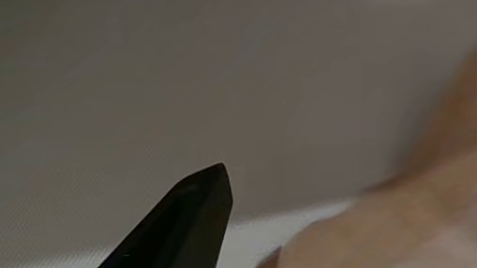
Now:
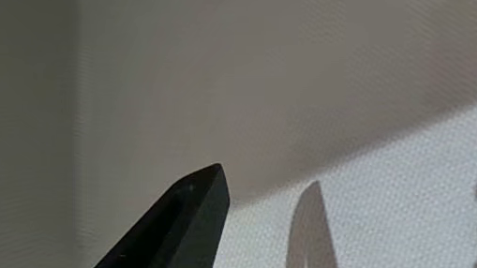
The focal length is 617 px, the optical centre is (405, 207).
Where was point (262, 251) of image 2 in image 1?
out of view
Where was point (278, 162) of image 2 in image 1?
out of view
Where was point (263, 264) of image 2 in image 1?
out of view
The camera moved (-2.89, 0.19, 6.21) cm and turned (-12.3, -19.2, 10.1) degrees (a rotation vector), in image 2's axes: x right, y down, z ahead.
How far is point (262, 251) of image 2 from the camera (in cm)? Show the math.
In image 1: out of view, so can't triangulate
Estimated depth: about 18.7 cm
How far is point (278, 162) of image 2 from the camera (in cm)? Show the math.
In image 1: out of view, so can't triangulate
Estimated depth: about 19.5 cm
